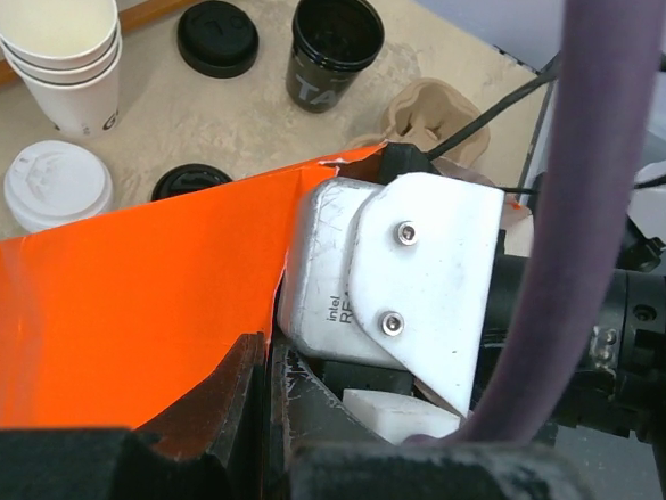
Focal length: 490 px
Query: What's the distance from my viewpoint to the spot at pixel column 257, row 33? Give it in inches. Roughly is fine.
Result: 21 inches.
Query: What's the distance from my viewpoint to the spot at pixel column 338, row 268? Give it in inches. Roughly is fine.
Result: 4 inches.
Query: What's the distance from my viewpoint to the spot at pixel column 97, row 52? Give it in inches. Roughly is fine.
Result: 14 inches.
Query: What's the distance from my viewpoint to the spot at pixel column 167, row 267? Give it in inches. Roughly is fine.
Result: 7 inches.
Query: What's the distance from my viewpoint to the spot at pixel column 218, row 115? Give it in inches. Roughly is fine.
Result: 20 inches.
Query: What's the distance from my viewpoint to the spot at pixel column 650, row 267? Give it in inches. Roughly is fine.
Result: 17 inches.
